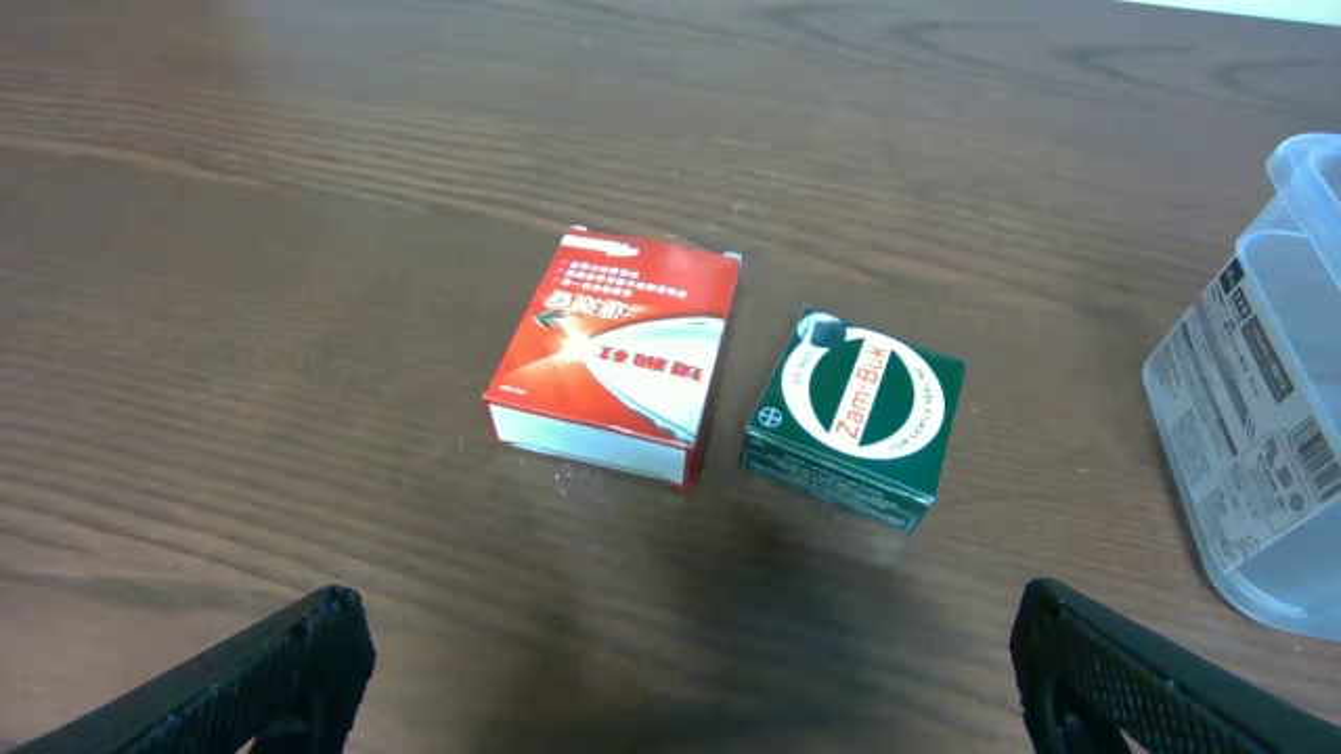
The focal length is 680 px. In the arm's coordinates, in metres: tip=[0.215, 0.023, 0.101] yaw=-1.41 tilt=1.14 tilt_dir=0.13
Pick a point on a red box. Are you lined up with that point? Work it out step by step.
Red box: pixel (612, 363)
Where the gripper would land if it went straight down: below the picture
Error right in the picture ≈ -0.016 m
Error up in the picture ≈ 0.115 m
Picture right, in the arm's axes = (cos(yaw), sin(yaw)) = (cos(-1.41), sin(-1.41)) = (0.160, -0.987)
Picture up, in the arm's axes = (-sin(yaw), cos(yaw)) = (0.987, 0.160)
Move = error right * picture right + error up * picture up = -0.016 * (0.160, -0.987) + 0.115 * (0.987, 0.160) = (0.111, 0.034) m
Target = tip + move = (0.215, 0.023) + (0.111, 0.034) = (0.326, 0.057) m
Distance to move = sqrt(0.111^2 + 0.034^2) = 0.116 m
Lined up (within 0.02 m)? 0.116 >= 0.02, so no
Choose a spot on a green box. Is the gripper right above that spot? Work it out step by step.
Green box: pixel (853, 415)
Where the gripper would land if it went straight down: below the picture
Error right in the picture ≈ 0.065 m
Error up in the picture ≈ 0.099 m
Picture right, in the arm's axes = (cos(yaw), sin(yaw)) = (cos(-1.41), sin(-1.41)) = (0.160, -0.987)
Picture up, in the arm's axes = (-sin(yaw), cos(yaw)) = (0.987, 0.160)
Move = error right * picture right + error up * picture up = 0.065 * (0.160, -0.987) + 0.099 * (0.987, 0.160) = (0.108, -0.048) m
Target = tip + move = (0.215, 0.023) + (0.108, -0.048) = (0.323, -0.025) m
Distance to move = sqrt(0.108^2 + (-0.048)^2) = 0.118 m
Lined up (within 0.02 m)? 0.118 >= 0.02, so no
